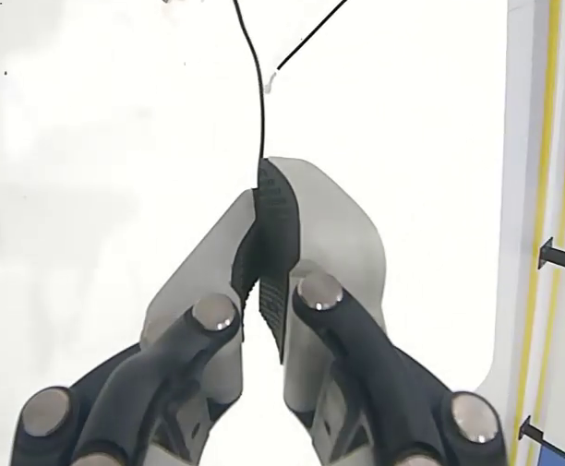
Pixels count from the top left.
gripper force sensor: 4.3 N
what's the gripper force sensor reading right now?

the gripper force sensor reads 4.3 N.

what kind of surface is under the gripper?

a plain white, flat surface

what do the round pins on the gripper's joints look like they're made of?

shiny metal

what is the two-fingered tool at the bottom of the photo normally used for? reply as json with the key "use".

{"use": "gripping and holding objects"}

Check if point (430, 172) is closer to camera than the short dark strip at (304, 42). True or false?

false

Could you work out the distance between point (300, 272) and point (312, 94), in inches? Round it.

9

